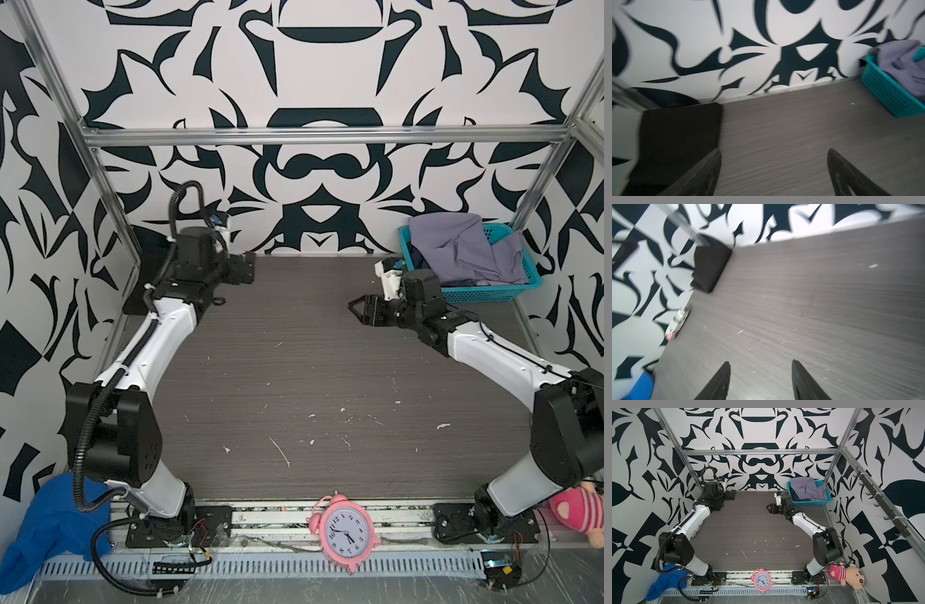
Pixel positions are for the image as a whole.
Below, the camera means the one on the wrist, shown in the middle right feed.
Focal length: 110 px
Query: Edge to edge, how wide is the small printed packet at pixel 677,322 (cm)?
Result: 6
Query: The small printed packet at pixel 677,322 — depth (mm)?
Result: 509
